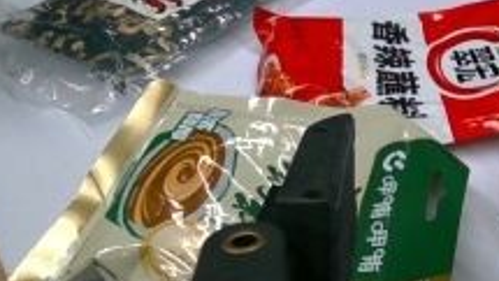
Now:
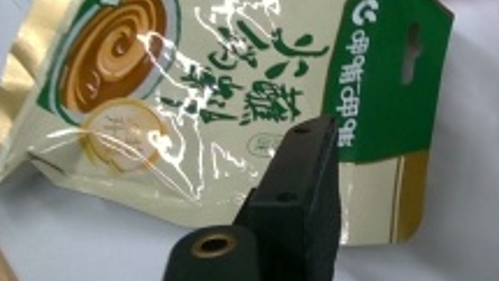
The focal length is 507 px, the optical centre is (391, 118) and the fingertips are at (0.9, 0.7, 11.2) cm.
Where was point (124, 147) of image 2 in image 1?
[176, 261]
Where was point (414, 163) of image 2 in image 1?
out of view
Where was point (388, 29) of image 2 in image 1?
[415, 175]
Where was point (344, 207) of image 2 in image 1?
out of view
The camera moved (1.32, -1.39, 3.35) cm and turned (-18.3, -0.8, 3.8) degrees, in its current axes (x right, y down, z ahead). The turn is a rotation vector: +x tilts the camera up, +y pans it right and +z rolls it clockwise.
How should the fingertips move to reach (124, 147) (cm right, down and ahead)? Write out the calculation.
In image 1: (176, 261)
Lens distortion: small
With the camera's turn undone = (176, 261) rotated by (18.3, 0.8, -3.8) degrees = (197, 108)
Disparity in x = 197 - 124 = 73 px
Pixels from centre = 197 - 391 = -194 px
Depth = (focal length × move right - pixels from centre × move ahead) / disparity = (507 × 1.32 - (-194) × 3.35) / 73 = (669.24 - (-649.9)) / 73 = 1319.14 / 73 = 18.1 cm
Right of the camera = (x - centre x) × depth / focal length = (124 - 391) × 18.1 / 507 = -9.5 cm
Down from the camera = (y - centre y) × depth / focal length = (147 - 118) × 18.1 / 507 = 1.0 cm
From the fingertips = (right, down, depth) - fingertips = (-9.5, 1.0, 18.1) - (0.9, 0.7, 11.2) = (-10.4, 0.3, 6.9) cm
Between the fingers? no
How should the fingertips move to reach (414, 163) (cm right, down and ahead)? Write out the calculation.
In image 1: out of view, so can't triangulate
Estimated depth ≈ 15.4 cm
Right of the camera = (x - centre x) × depth / focal length = (414 - 391) × 15.4 / 507 = 0.7 cm
Down from the camera = (y - centre y) × depth / focal length = (163 - 118) × 15.4 / 507 = 1.4 cm
From the fingertips = (right, down, depth) - fingertips = (0.7, 1.4, 15.4) - (0.9, 0.7, 11.2) = (-0.2, 0.7, 4.2) cm
Between the fingers? no
